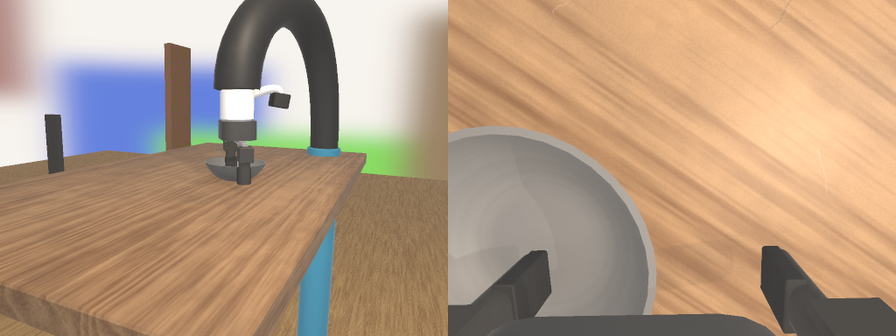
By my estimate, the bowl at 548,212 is 13.0 centimetres from the camera.
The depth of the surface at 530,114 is 12.8 centimetres.
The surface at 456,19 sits 12.2 centimetres from the camera.
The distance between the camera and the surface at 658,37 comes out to 12.1 centimetres.
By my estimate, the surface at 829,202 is 13.1 centimetres from the camera.
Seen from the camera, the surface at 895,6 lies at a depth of 11.8 centimetres.
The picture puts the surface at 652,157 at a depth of 13.0 centimetres.
